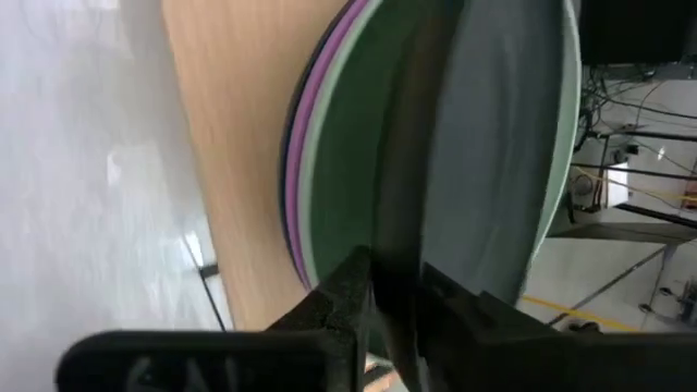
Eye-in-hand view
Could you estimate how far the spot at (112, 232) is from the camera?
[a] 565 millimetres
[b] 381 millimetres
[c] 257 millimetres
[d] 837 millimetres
c

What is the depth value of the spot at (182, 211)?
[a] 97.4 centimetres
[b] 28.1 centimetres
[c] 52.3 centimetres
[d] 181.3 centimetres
b

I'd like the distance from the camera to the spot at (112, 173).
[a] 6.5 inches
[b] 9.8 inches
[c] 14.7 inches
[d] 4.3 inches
b

